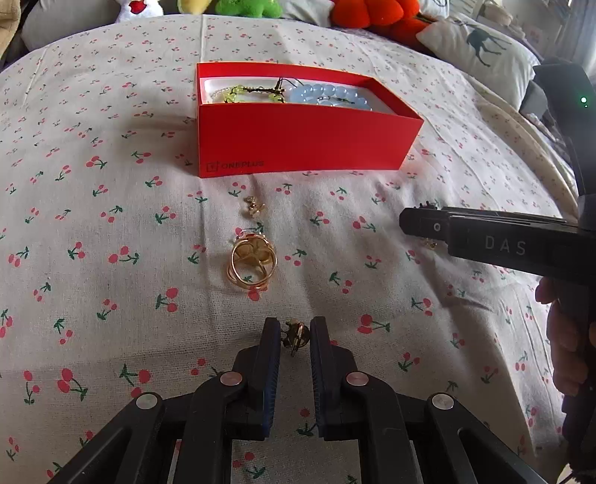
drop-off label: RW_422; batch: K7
<question>the depth at point (72, 290)? No need to be exact.</question>
<answer>11 centimeters</answer>
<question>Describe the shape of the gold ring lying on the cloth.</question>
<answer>It is a round, open hoop.</answer>
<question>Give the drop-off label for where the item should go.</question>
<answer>The drop-off label is RW_422.</answer>
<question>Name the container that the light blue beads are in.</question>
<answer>in the red box</answer>
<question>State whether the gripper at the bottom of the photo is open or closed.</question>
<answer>slightly open, nearly closed</answer>
<question>Let me check the distance from the small gold earring seen at (296, 335) to point (232, 294). No need to be exact.</question>
<answer>4 centimeters</answer>
